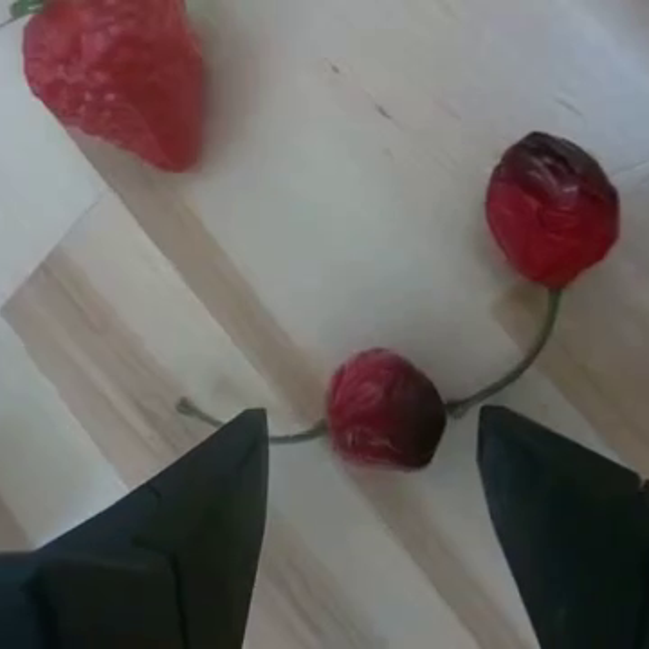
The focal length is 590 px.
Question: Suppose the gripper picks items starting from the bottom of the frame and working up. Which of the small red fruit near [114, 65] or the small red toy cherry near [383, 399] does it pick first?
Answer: the small red toy cherry

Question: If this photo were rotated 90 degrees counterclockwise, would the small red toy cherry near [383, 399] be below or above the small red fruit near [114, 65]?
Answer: above

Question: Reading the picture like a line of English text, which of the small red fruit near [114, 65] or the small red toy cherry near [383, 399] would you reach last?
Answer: the small red toy cherry

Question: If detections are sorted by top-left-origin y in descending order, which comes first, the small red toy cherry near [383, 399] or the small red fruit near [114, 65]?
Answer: the small red toy cherry

